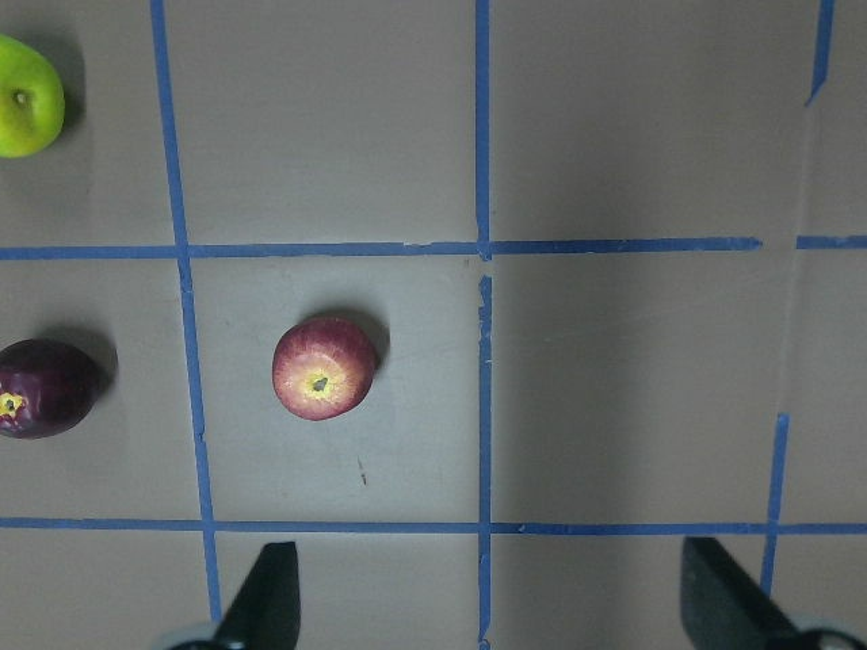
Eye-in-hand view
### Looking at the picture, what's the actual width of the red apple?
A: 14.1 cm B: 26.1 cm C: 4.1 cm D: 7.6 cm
D

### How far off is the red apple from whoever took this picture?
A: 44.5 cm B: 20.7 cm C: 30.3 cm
A

